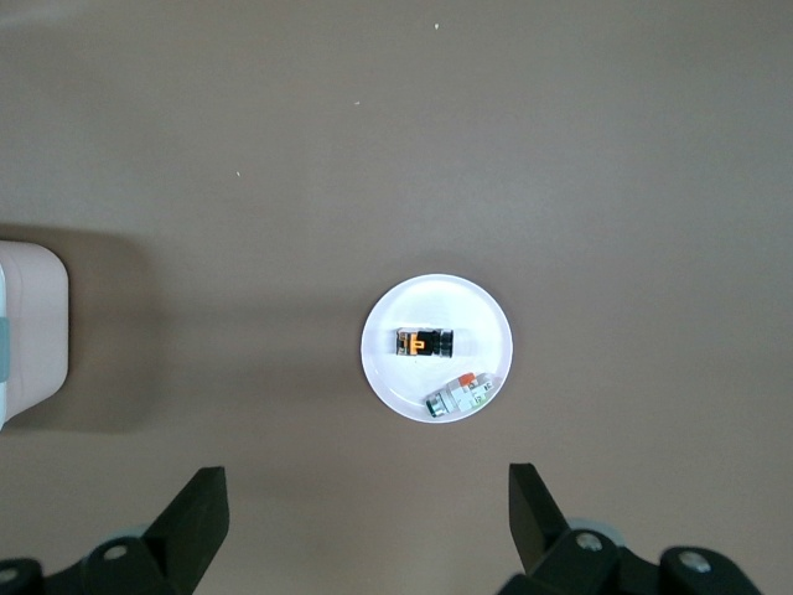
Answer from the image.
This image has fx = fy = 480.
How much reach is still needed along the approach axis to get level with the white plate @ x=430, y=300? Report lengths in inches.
17.0 in.
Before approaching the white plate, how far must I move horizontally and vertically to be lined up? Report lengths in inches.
2.1 in to the right, 0.3 in up.
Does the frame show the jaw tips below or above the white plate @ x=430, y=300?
Below.
